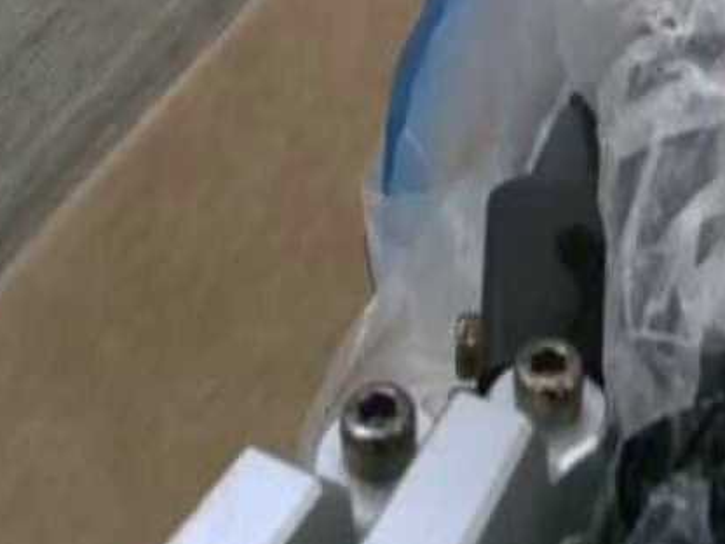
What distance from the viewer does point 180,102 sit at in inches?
18.90

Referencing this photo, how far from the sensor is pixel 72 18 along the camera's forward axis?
19.86 inches

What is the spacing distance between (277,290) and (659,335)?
1.168ft

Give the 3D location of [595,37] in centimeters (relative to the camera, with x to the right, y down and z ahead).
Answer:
(3.2, -2.4, 11.2)

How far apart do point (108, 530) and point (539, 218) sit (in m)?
0.34

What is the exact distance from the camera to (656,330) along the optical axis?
0.10m

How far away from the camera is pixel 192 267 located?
45.1 centimetres

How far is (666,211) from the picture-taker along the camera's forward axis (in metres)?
0.10

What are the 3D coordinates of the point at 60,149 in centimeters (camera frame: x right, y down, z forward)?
(-15.4, -5.0, 47.9)

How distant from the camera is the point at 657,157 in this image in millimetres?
102

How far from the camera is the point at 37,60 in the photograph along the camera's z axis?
0.50 m

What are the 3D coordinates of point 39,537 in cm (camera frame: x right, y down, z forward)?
(-13.8, 8.6, 41.5)

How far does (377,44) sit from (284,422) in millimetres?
170

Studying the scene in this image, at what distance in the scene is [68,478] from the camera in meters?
0.42

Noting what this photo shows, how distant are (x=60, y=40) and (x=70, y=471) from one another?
0.18m

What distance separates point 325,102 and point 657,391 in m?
0.39

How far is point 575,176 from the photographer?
0.389 feet
